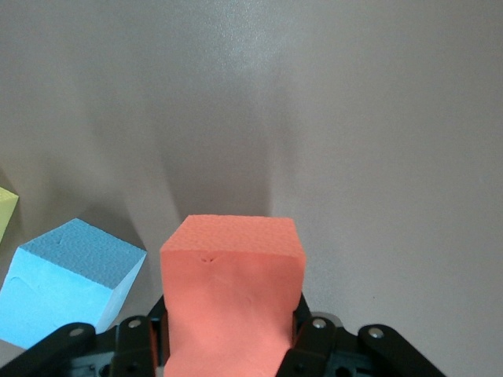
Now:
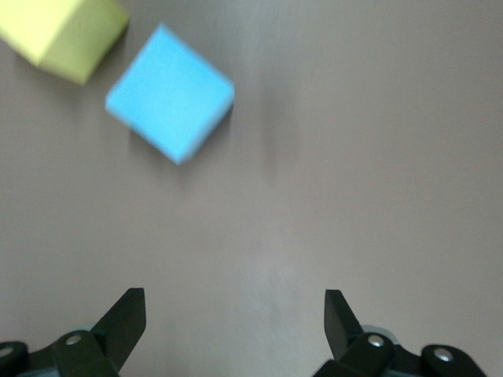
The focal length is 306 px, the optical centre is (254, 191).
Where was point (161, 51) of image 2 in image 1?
[26, 269]
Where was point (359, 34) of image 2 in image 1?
[268, 154]
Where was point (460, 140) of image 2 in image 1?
[414, 243]
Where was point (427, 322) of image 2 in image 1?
out of view
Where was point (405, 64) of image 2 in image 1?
[329, 174]
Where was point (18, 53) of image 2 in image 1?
out of view
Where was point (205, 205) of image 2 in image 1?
hidden
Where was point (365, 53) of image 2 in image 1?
[280, 173]
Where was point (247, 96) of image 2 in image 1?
[159, 245]
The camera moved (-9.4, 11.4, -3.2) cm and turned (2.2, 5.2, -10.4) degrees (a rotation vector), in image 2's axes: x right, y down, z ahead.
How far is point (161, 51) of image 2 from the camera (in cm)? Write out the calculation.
Same point in image 1: (26, 269)
Lens distortion: small
With the camera's turn undone = (26, 269) rotated by (-2.2, -5.2, 10.4) degrees = (-35, 239)
Parallax in x = -35 − 161 = -196 px
Pixels from centre = -35 − 254 = -289 px
Depth = (focal length × move right − pixels from centre × move ahead) / parallax = (306 × (-9.4) − (-289) × (-3.2)) / (-196) = (-2876.4 − 924.8) / (-196) = -3801.2 / (-196) = 19.4 cm
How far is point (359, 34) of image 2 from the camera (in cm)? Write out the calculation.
Same point in image 1: (268, 154)
Lens distortion: small
With the camera's turn undone = (268, 154) rotated by (-2.2, -5.2, 10.4) degrees = (246, 166)
Parallax in y = 166 − 34 = 132 px
Pixels from centre = 166 − 191 = -25 px
Depth = (focal length × move down − pixels from centre × move ahead) / parallax = (306 × 11.4 − (-25) × (-3.2)) / 132 = (3488.4 − 80) / 132 = 3408.4 / 132 = 25.8 cm
